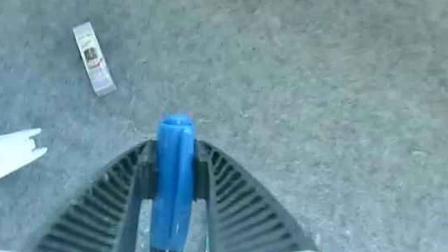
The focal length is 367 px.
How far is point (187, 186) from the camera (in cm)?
12.4
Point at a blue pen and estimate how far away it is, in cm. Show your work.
Position in the image: (175, 187)
Opposite edges: (157, 193), (192, 196)
Size in the image = √((192 - 157)² + (196 - 193)²) = 35 px
Physical size ≈ 1.2 cm
Distance = focal length × physical size / size in the image = 367 × 1.2 / 35 = 12.6 cm
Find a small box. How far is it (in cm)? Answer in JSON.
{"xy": [93, 57], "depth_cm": 30.4}
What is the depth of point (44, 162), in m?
0.286
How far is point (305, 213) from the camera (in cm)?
27.1
